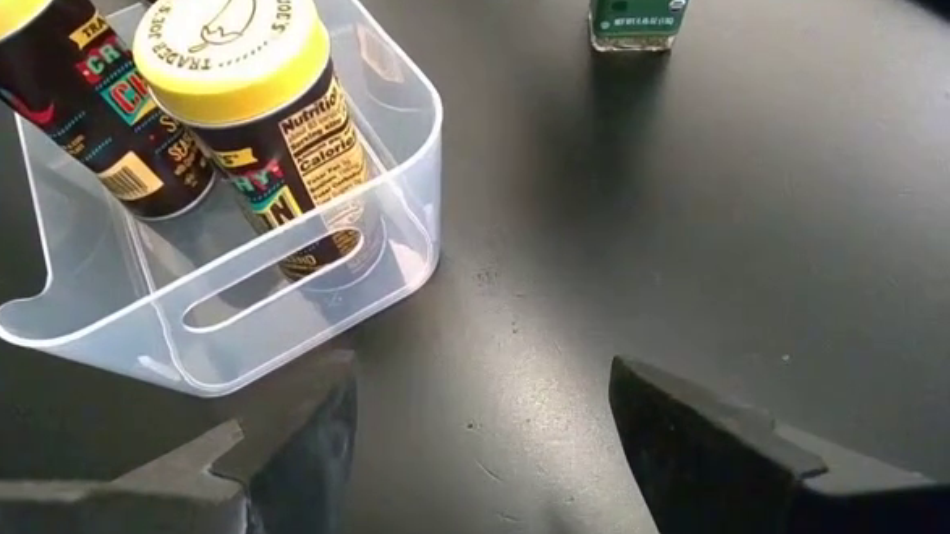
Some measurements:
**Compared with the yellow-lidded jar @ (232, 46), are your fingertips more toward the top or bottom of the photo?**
bottom

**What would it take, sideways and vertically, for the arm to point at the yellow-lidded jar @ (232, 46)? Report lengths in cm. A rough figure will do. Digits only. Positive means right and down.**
-6, -7

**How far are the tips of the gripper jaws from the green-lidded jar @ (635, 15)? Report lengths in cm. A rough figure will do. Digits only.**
23

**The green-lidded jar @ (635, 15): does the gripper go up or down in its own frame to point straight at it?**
up

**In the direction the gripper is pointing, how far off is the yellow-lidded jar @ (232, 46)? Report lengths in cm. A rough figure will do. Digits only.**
5

